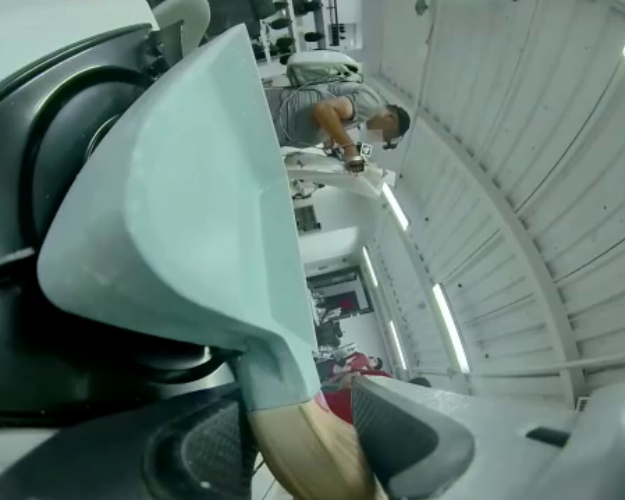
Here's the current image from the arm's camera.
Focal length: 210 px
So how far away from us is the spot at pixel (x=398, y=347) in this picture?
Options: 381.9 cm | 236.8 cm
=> 381.9 cm
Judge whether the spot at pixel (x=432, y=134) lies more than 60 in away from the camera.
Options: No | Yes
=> Yes
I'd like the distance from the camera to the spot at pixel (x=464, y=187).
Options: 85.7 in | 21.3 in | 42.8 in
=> 85.7 in
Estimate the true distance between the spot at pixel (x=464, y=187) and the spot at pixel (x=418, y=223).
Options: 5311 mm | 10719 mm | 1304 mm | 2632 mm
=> 1304 mm
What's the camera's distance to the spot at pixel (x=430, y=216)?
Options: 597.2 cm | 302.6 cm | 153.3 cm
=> 302.6 cm
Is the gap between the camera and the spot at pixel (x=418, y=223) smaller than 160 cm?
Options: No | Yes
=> No
